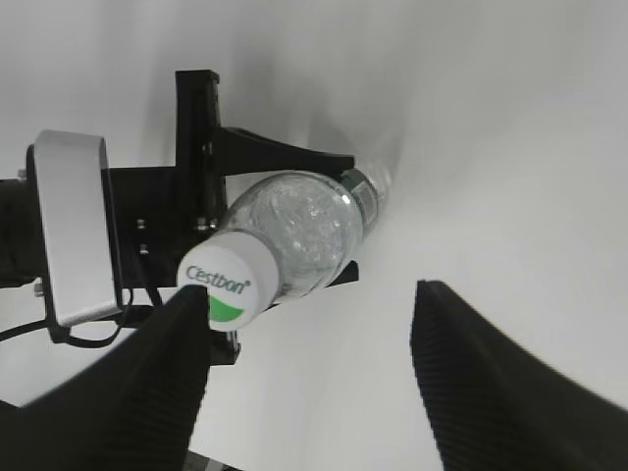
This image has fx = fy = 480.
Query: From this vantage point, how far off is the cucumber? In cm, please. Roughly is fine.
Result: I don't see the cucumber anywhere in the frame.
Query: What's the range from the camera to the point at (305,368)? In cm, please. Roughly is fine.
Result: 38 cm
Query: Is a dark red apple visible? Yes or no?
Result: no
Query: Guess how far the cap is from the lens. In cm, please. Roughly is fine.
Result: 17 cm
